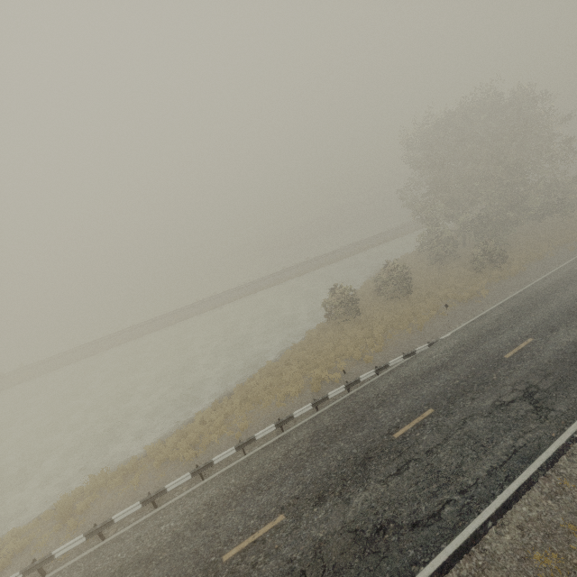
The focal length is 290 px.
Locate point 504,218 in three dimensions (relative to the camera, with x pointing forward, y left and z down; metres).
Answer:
(27.48, -20.57, -6.66)

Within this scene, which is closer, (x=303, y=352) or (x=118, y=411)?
(x=303, y=352)

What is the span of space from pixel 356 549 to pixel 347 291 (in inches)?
674

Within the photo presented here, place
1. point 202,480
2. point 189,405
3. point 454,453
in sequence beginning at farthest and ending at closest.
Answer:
point 189,405 → point 202,480 → point 454,453

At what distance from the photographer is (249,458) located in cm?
1302

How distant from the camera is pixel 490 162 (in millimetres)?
27828

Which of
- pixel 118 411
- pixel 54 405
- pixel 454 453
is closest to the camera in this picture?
pixel 454 453

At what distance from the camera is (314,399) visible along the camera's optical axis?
1457 centimetres

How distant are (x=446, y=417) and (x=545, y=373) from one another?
509 centimetres

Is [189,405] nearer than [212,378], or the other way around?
[189,405]

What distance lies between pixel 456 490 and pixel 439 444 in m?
1.79

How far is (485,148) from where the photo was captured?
90.9 ft

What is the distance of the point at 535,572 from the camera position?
7242mm

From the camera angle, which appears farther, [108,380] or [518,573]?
[108,380]

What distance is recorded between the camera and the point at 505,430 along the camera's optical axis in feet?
35.3

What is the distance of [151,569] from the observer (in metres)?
9.62

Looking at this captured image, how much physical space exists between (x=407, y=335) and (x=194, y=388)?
52.0 ft

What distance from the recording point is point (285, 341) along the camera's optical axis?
969 inches
